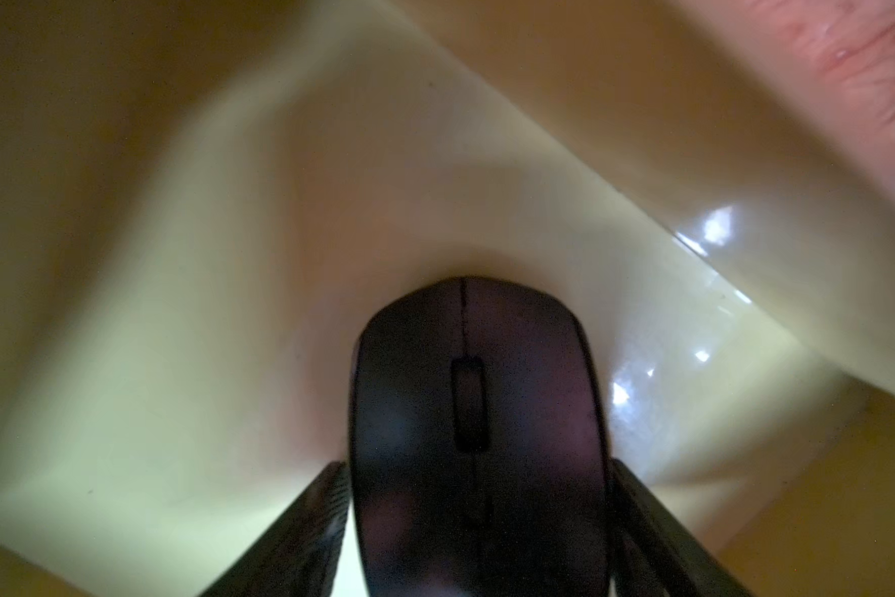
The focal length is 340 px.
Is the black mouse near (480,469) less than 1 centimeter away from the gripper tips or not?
No

